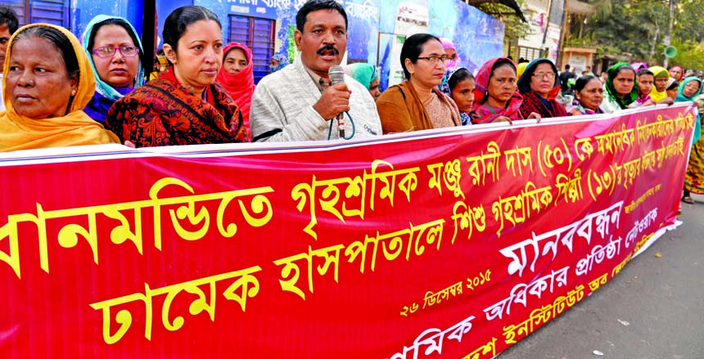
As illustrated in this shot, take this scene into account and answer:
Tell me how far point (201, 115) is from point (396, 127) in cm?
133

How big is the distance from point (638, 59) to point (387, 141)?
36.5 meters

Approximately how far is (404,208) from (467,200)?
0.51 metres

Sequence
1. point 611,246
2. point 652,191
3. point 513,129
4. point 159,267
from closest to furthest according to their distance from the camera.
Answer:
point 159,267
point 513,129
point 611,246
point 652,191

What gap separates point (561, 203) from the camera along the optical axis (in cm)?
365

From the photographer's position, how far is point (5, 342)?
55.9 inches

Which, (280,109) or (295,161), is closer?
(295,161)

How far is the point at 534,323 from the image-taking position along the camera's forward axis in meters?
3.54

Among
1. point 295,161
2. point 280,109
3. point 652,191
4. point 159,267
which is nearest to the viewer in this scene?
point 159,267

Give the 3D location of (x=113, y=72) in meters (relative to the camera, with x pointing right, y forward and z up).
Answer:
(-1.10, 2.58, 0.49)

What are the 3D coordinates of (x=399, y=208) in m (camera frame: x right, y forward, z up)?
(0.20, 2.44, -0.12)

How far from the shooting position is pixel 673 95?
9.41 meters

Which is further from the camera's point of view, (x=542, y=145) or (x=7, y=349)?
(x=542, y=145)

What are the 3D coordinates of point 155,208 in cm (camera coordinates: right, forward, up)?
(-58, 167, -9)

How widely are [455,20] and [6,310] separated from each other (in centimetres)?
1263

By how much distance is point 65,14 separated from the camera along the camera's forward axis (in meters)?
5.60

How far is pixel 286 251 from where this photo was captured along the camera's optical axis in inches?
79.0

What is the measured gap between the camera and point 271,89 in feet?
8.36

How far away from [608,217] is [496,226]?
1686 millimetres

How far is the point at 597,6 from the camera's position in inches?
1240

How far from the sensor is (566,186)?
3.68m

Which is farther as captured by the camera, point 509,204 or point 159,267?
point 509,204

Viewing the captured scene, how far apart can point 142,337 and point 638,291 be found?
3.97m
